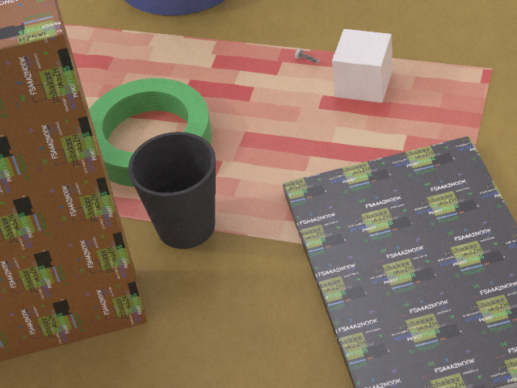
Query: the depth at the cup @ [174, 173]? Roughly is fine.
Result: Its depth is about 96 cm.
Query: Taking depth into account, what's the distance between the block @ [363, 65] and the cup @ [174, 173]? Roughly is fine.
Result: Close to 19 cm.
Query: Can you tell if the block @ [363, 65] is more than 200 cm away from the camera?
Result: no
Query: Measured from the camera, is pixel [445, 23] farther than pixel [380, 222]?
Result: yes
